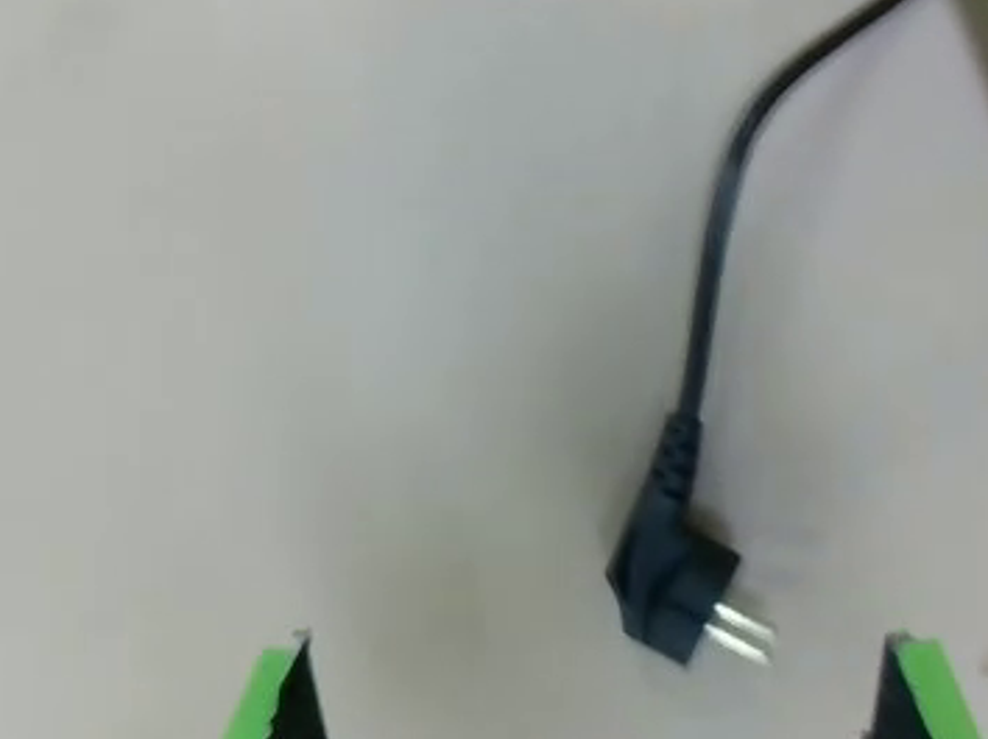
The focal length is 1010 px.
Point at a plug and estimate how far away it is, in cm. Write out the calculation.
Position in the image: (671, 573)
Endpoints: (608, 575), (716, 538)
Span in pixels = sqrt((716 - 608)**2 + (575 - 538)**2) = 114 px
Real span ~ 3.2 cm
Distance from the camera = focal length * real span / span in pixels = 1010 * 3.2 / 114 = 28.4 cm
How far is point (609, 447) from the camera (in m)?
0.298
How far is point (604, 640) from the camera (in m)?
0.302
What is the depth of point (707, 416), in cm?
29.8
